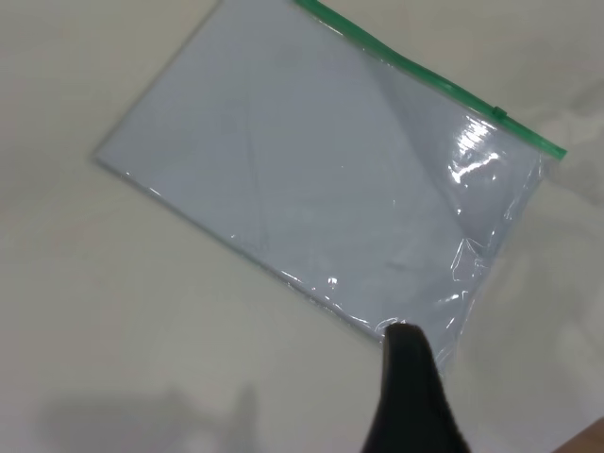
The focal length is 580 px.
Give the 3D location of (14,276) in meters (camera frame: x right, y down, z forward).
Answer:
(-0.203, 0.030, 0.404)

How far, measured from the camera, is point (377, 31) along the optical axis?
0.520 metres

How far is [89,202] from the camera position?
429mm

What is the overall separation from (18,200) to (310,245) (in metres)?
0.216

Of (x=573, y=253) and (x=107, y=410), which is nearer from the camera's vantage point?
(x=107, y=410)

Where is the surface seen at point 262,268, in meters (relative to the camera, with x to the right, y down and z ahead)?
(-0.035, 0.027, 0.447)

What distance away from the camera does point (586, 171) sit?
0.532 meters

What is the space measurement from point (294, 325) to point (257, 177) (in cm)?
12.1

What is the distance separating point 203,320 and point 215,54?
221mm

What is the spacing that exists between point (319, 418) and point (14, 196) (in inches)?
10.75

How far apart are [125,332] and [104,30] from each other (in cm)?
24.1

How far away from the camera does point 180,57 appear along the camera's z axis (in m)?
0.475

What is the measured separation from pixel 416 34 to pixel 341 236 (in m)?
0.204

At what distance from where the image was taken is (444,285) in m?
0.480

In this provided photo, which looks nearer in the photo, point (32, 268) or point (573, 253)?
point (32, 268)

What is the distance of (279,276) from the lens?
44.9 centimetres

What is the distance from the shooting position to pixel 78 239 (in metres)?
0.421

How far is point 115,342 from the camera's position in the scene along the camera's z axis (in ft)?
1.342

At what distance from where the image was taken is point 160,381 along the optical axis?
41.0 centimetres

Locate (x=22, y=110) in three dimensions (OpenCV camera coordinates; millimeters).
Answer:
(-213, -91, 434)
